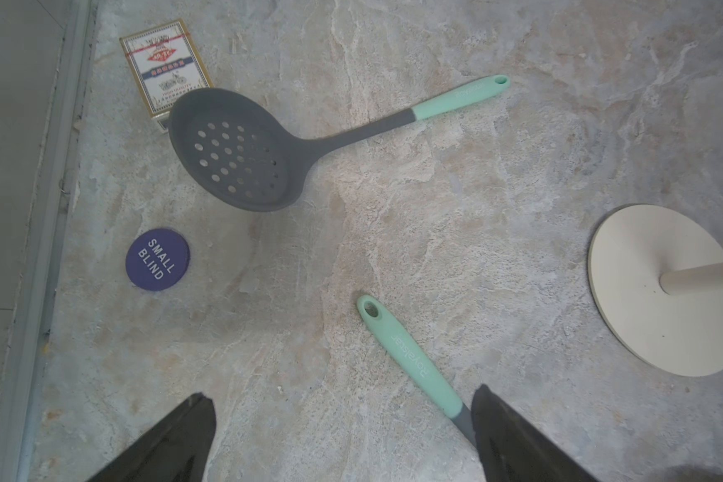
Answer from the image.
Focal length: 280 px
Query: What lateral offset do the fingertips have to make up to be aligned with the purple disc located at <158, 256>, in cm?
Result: Left by 14.7 cm
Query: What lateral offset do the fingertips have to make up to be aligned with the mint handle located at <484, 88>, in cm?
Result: Right by 13.8 cm
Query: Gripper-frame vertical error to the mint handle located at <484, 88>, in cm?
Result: Up by 9.3 cm
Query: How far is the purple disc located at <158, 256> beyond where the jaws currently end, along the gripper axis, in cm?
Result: Roughly 13.1 cm
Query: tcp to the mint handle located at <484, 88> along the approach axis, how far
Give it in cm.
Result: Roughly 24.7 cm
